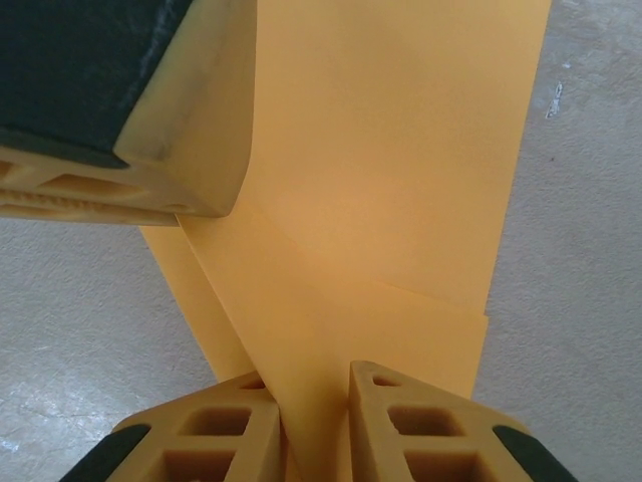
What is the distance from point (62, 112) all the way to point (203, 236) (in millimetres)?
64

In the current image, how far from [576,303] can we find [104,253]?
0.130 metres

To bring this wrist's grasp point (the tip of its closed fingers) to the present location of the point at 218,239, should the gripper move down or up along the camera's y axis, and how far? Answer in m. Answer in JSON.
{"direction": "up", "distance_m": 0.034}

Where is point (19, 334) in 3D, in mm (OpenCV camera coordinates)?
(-78, 25, 101)

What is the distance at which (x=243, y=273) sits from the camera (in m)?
0.096

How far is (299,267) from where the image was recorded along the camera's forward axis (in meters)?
0.103

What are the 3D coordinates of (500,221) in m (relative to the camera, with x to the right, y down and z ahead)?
(0.051, -0.005, 0.112)

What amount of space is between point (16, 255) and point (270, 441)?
8.8 cm

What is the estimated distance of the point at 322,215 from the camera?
10.7 cm

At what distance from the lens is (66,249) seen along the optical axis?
0.105 m

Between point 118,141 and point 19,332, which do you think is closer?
point 118,141

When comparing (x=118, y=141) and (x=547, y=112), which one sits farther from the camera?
(x=547, y=112)

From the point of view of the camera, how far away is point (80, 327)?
0.336 feet

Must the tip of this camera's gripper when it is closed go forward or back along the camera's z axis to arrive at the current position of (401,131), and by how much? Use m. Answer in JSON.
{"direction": "forward", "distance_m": 0.018}

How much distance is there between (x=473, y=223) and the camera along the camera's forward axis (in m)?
0.110

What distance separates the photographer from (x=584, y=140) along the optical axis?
116mm

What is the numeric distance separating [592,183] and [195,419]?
0.121 metres

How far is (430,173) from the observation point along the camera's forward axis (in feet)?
0.363

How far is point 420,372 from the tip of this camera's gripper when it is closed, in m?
0.028

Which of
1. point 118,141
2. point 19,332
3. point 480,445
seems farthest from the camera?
point 19,332

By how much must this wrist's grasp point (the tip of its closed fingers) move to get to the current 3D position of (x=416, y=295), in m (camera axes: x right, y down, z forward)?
(0.026, -0.019, 0.012)

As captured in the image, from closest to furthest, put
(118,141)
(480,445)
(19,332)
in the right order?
(118,141) → (480,445) → (19,332)

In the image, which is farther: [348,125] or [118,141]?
[348,125]

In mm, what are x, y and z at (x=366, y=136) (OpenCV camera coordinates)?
(13, -29, 111)

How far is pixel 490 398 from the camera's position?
106 millimetres
